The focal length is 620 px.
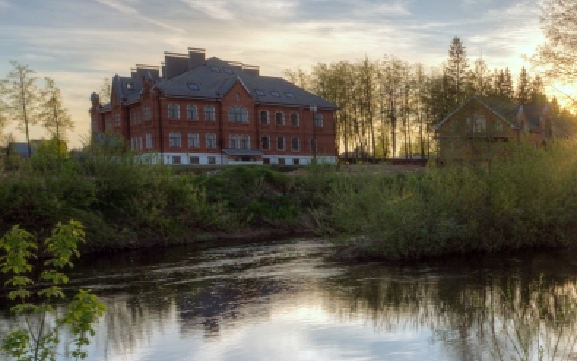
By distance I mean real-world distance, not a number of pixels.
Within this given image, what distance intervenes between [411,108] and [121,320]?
192ft

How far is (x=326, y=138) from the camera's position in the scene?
63927 millimetres

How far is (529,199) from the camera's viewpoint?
2308 cm

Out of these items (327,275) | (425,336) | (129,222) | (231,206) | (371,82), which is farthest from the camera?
(371,82)

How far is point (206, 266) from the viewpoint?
74.5 feet

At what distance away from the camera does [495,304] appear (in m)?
14.1

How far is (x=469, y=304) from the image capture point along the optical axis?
14327 mm

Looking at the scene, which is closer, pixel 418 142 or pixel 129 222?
pixel 129 222

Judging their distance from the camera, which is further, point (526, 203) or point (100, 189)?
point (100, 189)

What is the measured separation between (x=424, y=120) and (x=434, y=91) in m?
4.43

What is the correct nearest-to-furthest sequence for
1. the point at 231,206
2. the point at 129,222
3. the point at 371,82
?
the point at 129,222
the point at 231,206
the point at 371,82

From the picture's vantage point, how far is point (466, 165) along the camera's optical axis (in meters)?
23.4

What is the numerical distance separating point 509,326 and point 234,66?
5576 cm

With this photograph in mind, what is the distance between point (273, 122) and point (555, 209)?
131 feet

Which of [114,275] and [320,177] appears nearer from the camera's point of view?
[114,275]

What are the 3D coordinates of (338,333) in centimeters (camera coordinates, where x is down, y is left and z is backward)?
(307, -101, -1258)

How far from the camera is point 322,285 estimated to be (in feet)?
58.9

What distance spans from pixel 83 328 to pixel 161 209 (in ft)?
81.8

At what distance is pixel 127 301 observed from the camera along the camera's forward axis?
16.6 m

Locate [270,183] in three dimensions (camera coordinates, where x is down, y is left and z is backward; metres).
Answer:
(0.16, 1.06, -38.06)

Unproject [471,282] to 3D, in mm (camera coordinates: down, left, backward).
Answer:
(2821, -5056, -17085)

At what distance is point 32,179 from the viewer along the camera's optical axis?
90.1ft

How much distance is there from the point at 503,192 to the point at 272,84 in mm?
43205
